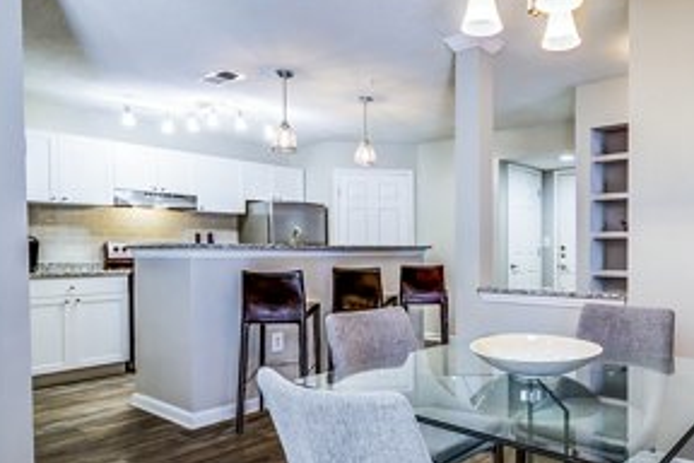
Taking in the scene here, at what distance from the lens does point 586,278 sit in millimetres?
4176

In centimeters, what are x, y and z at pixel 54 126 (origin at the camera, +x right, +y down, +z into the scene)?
(-245, -90, 561)

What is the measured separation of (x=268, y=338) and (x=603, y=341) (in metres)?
2.49

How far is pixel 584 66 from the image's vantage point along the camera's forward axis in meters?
3.69

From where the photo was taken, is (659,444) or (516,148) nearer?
(659,444)

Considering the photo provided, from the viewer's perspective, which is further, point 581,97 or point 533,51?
point 581,97

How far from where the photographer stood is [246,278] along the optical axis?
3563 millimetres

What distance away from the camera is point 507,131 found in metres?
5.72

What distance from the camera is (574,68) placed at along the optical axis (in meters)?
3.74

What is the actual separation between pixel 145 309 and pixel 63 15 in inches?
72.4

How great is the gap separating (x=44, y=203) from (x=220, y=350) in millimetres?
2738

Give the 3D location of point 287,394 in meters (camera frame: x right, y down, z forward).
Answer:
(-0.09, 0.30, 1.00)

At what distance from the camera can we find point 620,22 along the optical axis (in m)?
2.89

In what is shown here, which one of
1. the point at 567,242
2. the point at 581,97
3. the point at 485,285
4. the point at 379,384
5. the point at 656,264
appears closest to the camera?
the point at 379,384

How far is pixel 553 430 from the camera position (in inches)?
49.1

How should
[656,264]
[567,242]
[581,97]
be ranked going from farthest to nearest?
[567,242] > [581,97] > [656,264]

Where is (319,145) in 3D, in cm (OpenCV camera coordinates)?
(-22, -105, 698)

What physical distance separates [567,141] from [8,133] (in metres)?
4.55

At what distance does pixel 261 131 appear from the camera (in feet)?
20.9

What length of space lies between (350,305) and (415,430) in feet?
9.90

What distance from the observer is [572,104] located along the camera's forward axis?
15.3 feet

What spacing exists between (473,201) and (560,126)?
2.58 metres
